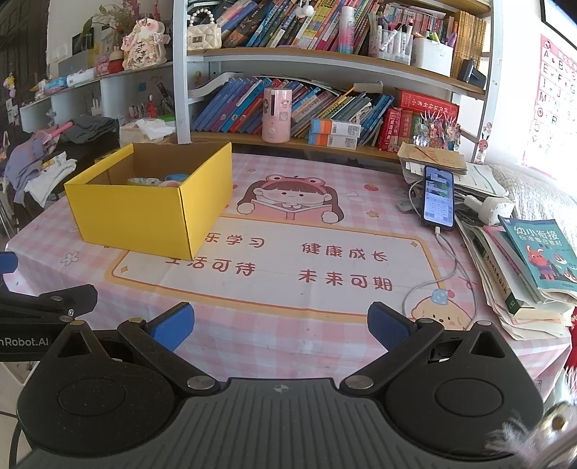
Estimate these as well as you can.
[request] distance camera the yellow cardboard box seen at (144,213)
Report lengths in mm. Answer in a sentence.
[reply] The z-distance from the camera to the yellow cardboard box seen at (144,213) is 340mm.
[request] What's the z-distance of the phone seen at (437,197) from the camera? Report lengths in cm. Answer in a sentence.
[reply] The phone seen at (437,197) has a depth from the camera of 50.0cm.
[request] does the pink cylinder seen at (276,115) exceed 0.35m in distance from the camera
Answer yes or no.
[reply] Yes.
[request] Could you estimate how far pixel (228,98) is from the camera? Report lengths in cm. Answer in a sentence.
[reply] Measured from the camera, pixel (228,98) is 77.9cm away.
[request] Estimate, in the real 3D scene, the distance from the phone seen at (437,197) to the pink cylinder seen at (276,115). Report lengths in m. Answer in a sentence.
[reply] Measured point to point, the phone seen at (437,197) and the pink cylinder seen at (276,115) are 0.483m apart.
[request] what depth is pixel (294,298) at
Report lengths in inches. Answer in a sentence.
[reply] The distance from the camera to pixel (294,298) is 13.2in.
